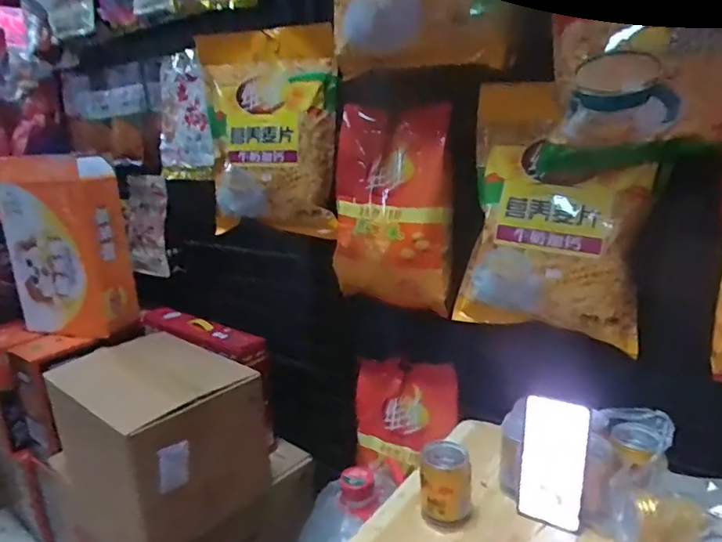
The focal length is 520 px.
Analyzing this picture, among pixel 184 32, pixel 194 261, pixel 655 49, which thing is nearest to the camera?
pixel 655 49

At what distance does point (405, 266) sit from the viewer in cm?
88.4

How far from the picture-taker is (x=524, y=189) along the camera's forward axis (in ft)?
2.475

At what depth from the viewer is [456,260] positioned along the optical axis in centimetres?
86.9

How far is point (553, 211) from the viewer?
28.95 inches

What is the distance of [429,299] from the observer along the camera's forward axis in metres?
0.870

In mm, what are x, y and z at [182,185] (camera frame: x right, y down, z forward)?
(-448, -215, 1294)

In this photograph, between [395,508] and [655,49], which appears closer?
[655,49]

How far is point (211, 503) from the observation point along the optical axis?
0.930 m

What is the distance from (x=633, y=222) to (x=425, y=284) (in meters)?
0.323

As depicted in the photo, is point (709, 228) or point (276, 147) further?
point (276, 147)

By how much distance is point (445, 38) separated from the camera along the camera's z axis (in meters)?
0.747

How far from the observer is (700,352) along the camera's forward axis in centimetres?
70.9

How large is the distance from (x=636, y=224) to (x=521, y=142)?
206mm

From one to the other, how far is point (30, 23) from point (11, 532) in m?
1.431

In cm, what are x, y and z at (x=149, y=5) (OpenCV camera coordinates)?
(-44.3, -55.6, 107.9)

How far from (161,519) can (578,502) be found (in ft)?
2.191

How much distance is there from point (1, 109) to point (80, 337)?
101.0cm

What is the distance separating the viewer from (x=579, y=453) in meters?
0.623

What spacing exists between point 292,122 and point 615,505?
2.512ft

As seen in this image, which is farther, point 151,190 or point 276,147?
point 151,190

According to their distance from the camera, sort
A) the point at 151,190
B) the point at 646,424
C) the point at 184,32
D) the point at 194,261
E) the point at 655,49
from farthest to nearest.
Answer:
1. the point at 194,261
2. the point at 151,190
3. the point at 184,32
4. the point at 646,424
5. the point at 655,49

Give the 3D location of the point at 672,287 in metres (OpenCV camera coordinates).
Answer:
(0.438, 0.024, 0.727)
